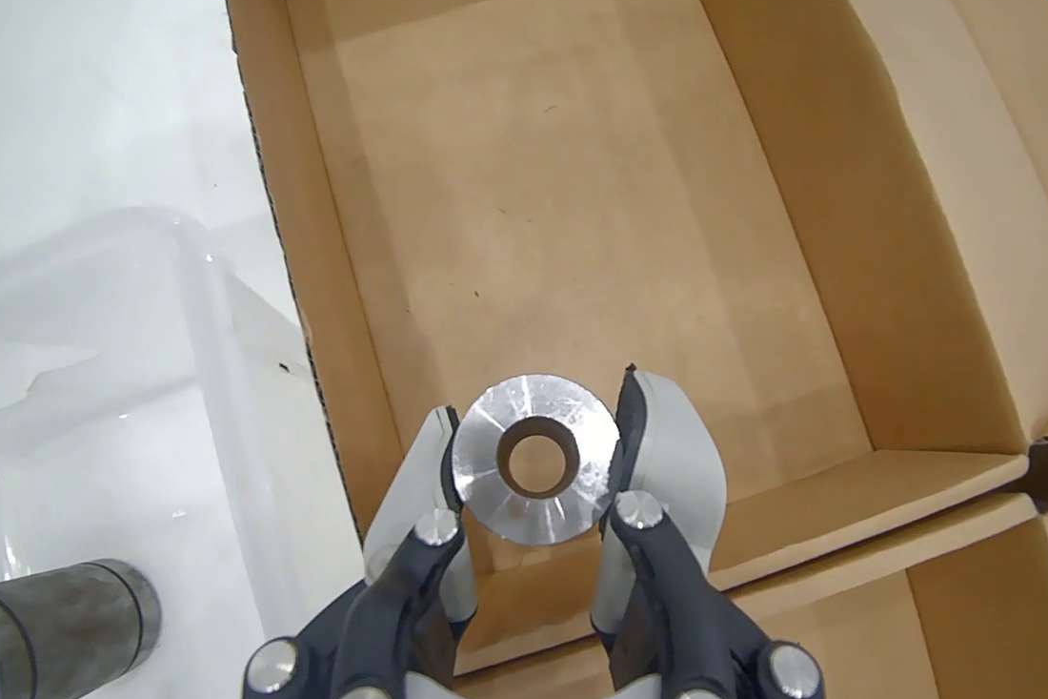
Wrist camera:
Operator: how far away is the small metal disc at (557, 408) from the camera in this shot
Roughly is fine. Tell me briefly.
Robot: The range from the camera to the small metal disc at (557, 408) is 4 inches.
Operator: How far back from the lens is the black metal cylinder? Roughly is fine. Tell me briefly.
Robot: From the lens, the black metal cylinder is about 6 inches away.
